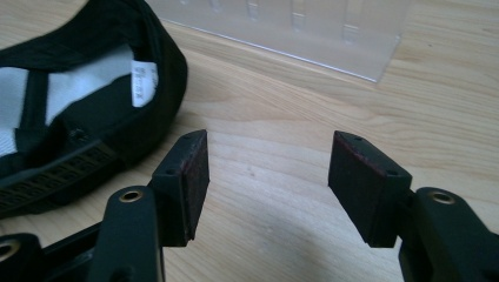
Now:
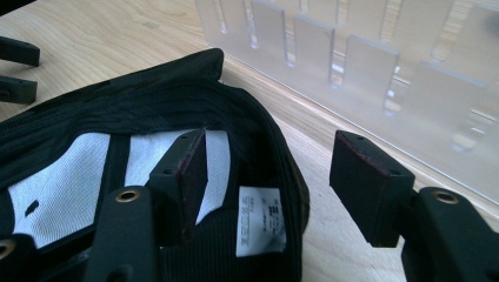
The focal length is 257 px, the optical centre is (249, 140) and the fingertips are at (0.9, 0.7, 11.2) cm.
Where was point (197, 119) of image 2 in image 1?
[104, 42]
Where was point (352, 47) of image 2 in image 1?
out of view
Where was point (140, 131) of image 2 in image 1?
[58, 67]
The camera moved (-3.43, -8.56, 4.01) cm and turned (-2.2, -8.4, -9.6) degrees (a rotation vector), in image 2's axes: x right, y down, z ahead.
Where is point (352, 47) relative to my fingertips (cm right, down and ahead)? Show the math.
Match in image 1: out of view, so can't triangulate
Estimated depth ≈ 14.5 cm
Right of the camera = (x - centre x) × depth / focal length = (352 - 249) × 14.5 / 257 = 5.8 cm
Down from the camera = (y - centre y) × depth / focal length = (47 - 140) × 14.5 / 257 = -5.2 cm
Offset = (right, down, depth) - fingertips = (5.8, -5.2, 14.5) - (0.9, 0.7, 11.2) = (4.9, -5.9, 3.3) cm
If I closed now, would that point be between the fingertips? no
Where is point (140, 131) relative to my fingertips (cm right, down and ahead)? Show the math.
Match in image 1: (58, 67)
Lens distortion: small
With the camera's turn undone = (58, 67) rotated by (2.2, 8.4, 9.6) degrees = (123, 37)
Parallax in y = 37 - 131 = -94 px
Pixels from centre = 37 - 140 = -103 px
Depth = (focal length × move down - pixels from centre × move ahead) / parallax = (257 × (-8.56) - (-103) × 4.01) / (-94) = (-2199.92 - (-413.03)) / (-94) = -1786.89 / (-94) = 19.0 cm
Right of the camera = (x - centre x) × depth / focal length = (140 - 249) × 19.0 / 257 = -8.1 cm
Down from the camera = (y - centre y) × depth / focal length = (131 - 140) × 19.0 / 257 = -0.7 cm
Offset = (right, down, depth) - fingertips = (-8.1, -0.7, 19.0) - (0.9, 0.7, 11.2) = (-9.0, -1.4, 7.8) cm
If I closed now, would that point be between the fingertips? no
